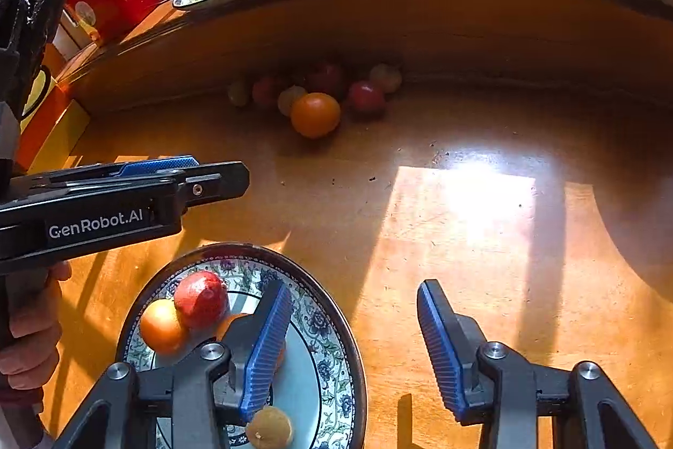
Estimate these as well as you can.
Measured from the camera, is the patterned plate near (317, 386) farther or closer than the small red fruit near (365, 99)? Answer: closer
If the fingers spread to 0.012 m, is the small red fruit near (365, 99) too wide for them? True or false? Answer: True
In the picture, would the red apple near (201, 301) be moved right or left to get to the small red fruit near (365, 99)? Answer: right
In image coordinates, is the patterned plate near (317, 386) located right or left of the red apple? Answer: right
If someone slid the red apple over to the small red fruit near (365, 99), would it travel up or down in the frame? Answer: up
